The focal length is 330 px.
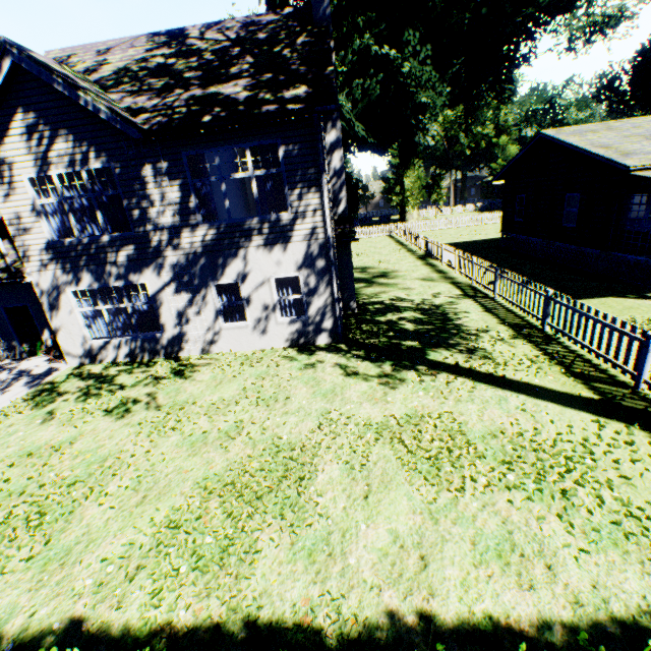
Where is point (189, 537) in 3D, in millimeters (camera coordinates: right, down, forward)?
(-2089, 3263, 5008)

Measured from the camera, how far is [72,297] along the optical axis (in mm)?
11094

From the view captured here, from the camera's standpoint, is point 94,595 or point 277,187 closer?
point 94,595

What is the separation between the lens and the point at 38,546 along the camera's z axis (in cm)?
517

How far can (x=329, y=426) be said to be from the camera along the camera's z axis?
710 cm

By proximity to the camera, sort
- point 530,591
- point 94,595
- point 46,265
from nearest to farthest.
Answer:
point 530,591, point 94,595, point 46,265

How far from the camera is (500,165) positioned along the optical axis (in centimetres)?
6519

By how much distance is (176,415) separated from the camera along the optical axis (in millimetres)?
8195

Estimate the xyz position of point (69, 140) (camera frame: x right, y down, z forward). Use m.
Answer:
(-7.37, -5.32, 9.38)

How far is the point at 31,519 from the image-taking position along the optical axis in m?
5.62

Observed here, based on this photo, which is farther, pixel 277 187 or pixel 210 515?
pixel 277 187

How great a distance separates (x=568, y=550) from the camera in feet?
13.8

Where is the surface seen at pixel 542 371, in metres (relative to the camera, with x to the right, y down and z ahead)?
(5.42, 1.16, 8.12)

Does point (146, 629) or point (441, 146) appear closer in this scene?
point (146, 629)

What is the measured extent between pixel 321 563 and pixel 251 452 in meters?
2.72

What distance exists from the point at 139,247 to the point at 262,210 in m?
9.88

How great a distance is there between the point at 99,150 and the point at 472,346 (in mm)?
12397

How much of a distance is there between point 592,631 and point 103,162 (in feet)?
45.1

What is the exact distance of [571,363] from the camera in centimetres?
819

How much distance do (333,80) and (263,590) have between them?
11395mm

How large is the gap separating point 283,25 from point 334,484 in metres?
14.6

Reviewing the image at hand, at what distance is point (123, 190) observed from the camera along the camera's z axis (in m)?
9.80

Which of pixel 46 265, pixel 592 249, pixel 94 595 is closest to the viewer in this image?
pixel 94 595
